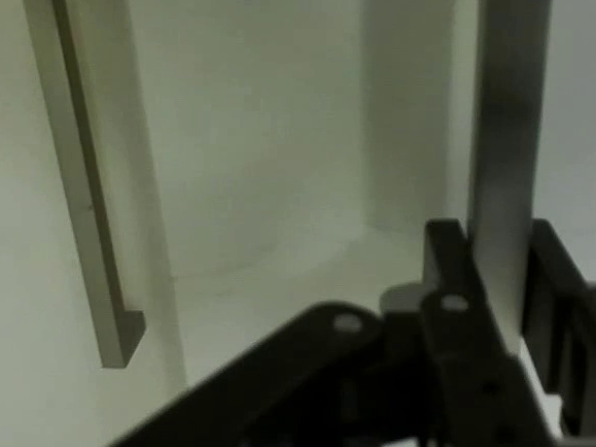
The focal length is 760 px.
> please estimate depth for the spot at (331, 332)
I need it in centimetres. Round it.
12 cm
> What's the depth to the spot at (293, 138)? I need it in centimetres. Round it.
19 cm
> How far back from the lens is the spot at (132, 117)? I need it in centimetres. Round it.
36 cm
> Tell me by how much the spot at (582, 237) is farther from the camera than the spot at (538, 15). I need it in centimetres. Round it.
6 cm
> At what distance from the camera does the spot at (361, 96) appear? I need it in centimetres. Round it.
18 cm
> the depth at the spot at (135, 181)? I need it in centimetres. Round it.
38 cm
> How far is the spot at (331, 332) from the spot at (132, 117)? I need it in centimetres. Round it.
26 cm
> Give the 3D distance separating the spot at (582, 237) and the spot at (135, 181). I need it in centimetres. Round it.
24 cm
